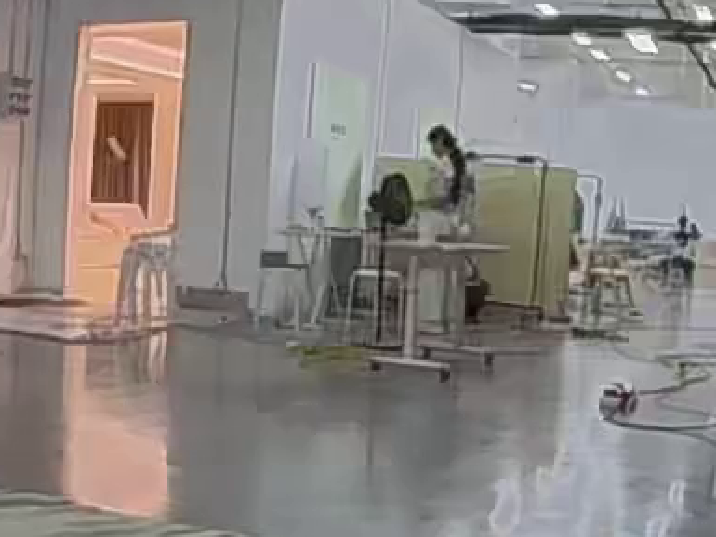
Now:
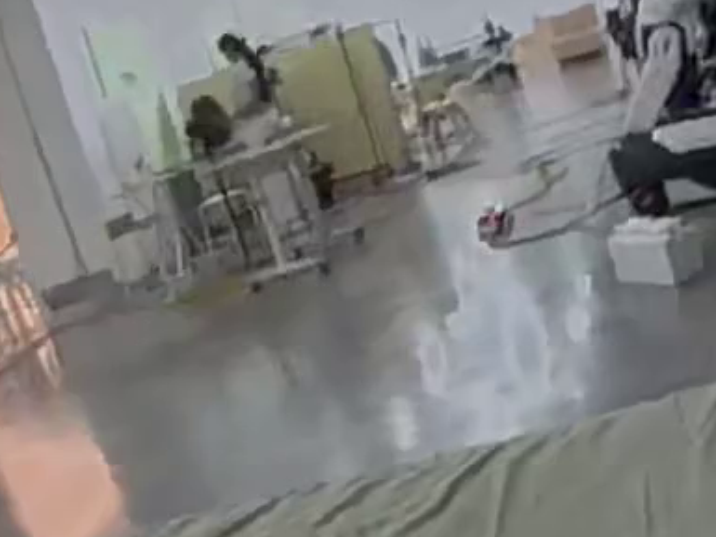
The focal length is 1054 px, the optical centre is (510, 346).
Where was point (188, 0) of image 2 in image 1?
[419, 83]
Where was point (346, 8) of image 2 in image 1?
[559, 149]
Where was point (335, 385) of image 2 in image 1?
[410, 484]
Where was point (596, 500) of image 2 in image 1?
out of view
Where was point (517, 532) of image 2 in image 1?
out of view
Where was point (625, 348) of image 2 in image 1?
out of view
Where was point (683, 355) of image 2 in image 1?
out of view
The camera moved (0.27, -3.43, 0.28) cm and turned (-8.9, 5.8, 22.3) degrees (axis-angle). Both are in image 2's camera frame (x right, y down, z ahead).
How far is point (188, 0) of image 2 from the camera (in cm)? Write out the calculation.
Same point in image 1: (419, 83)
Lens distortion: too large to triangulate
Estimated depth ~ 726.1 cm
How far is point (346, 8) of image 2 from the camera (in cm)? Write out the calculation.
Same point in image 1: (559, 149)
Lens distortion: too large to triangulate
Estimated depth ~ 720.1 cm
